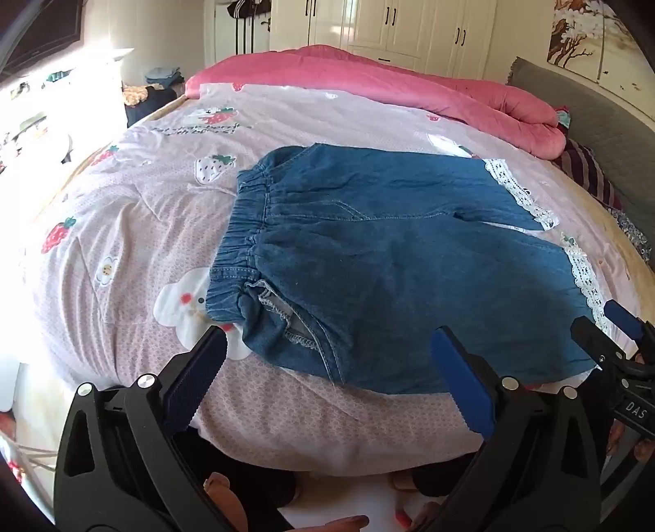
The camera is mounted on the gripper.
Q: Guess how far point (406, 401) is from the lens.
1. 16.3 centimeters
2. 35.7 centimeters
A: 1. 16.3 centimeters
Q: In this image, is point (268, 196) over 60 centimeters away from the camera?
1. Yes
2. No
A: 2. No
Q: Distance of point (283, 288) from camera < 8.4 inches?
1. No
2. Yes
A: 2. Yes
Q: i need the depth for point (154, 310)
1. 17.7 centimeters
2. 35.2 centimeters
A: 1. 17.7 centimeters
